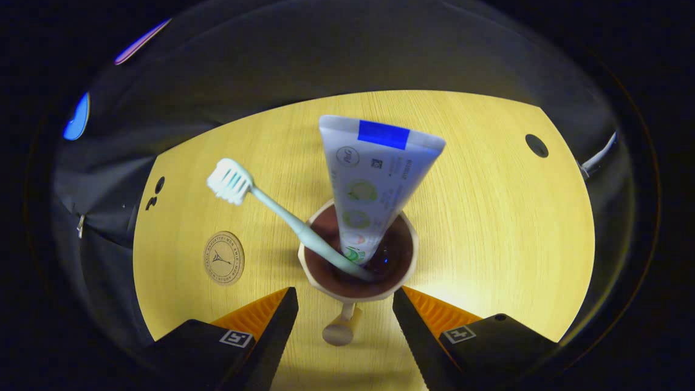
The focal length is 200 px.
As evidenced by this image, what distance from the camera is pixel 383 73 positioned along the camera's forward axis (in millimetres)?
255

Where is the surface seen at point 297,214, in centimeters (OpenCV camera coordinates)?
(-6.5, 2.8, 24.8)

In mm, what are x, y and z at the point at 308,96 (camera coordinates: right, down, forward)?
(-72, -213, 321)

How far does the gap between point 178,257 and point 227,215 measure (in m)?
0.167

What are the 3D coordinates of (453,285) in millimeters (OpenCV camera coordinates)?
(124, 115, 179)

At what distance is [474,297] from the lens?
0.165 meters

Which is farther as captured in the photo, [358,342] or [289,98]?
[289,98]

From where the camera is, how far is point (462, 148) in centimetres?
24.4

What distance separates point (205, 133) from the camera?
375 millimetres

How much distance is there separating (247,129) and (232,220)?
0.704 ft

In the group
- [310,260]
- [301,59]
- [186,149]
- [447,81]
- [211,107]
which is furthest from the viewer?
[186,149]

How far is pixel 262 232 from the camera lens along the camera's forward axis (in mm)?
246

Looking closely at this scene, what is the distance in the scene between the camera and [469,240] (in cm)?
19.5

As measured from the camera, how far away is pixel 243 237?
24.7cm

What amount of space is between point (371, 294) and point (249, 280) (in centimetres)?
19.3

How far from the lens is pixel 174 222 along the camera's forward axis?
0.286 metres

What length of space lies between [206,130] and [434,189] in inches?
20.26

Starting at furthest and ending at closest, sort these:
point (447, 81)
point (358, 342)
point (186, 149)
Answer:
point (186, 149), point (447, 81), point (358, 342)

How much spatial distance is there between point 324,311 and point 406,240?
0.151 m

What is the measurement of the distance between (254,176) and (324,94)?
0.692ft

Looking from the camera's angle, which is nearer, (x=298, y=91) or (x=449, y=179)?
(x=449, y=179)

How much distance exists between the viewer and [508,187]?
208 mm

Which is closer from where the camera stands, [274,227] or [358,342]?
[358,342]
